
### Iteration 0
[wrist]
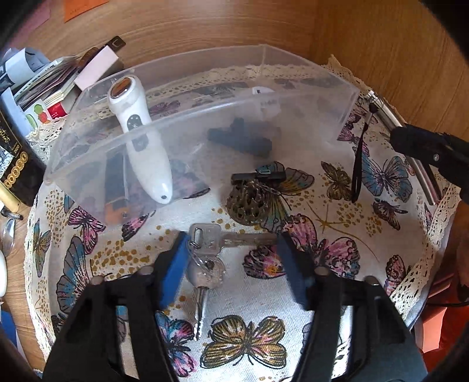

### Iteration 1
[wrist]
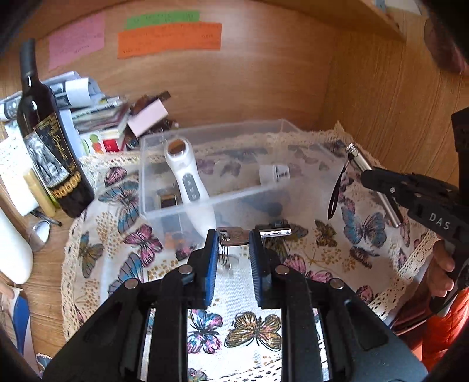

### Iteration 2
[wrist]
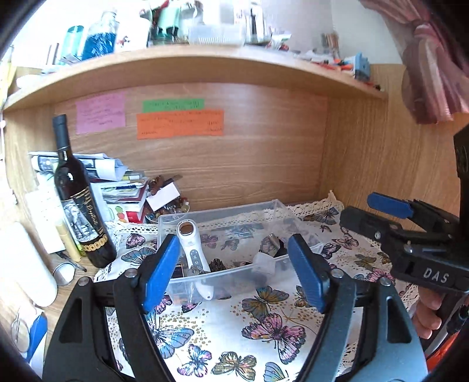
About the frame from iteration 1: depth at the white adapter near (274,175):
9.7 inches
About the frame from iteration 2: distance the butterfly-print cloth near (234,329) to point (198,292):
2.9 inches
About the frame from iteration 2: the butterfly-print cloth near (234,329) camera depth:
7.6 inches
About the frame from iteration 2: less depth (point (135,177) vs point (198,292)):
Point (198,292)
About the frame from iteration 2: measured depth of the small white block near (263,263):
9.0 inches
